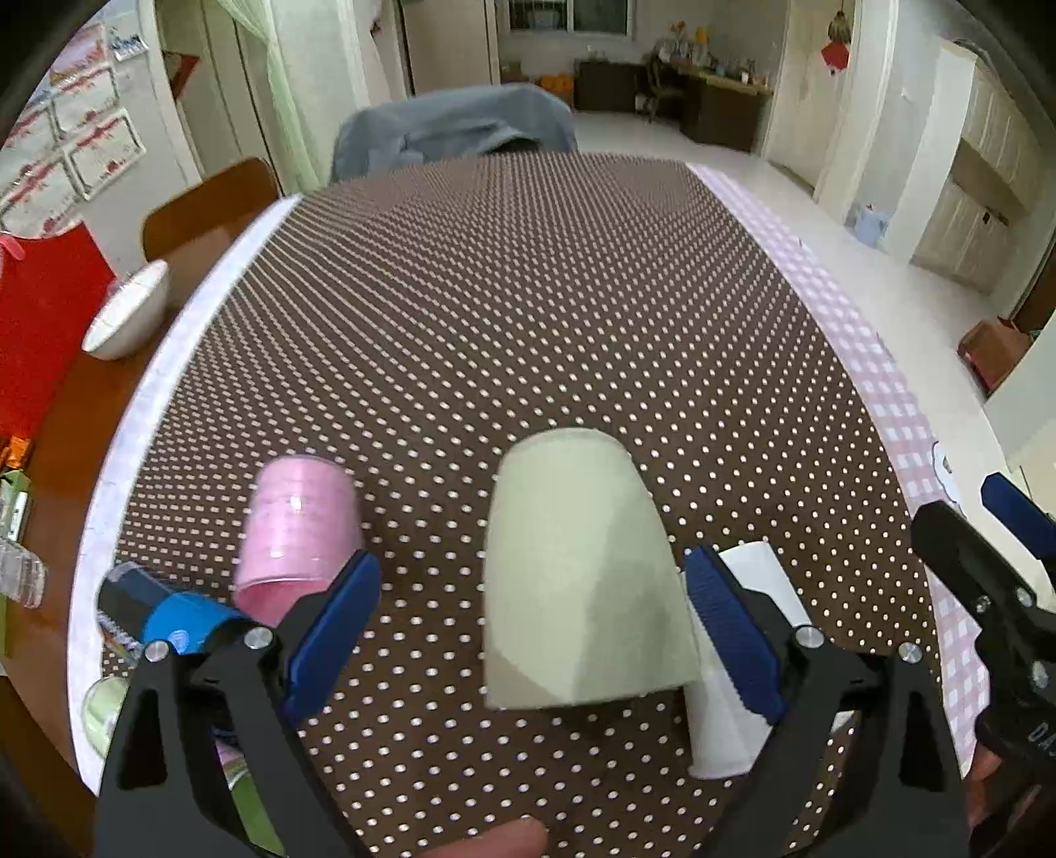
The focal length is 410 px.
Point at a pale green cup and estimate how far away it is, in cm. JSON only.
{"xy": [579, 569], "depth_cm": 12.5}
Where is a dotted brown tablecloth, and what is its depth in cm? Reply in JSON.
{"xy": [528, 316], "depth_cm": 29.0}
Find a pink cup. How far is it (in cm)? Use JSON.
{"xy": [296, 534], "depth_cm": 14.8}
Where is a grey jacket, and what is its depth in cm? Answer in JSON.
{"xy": [455, 129], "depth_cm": 62.0}
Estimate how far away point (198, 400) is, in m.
0.265
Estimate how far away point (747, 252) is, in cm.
34.6
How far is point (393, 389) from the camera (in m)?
0.257
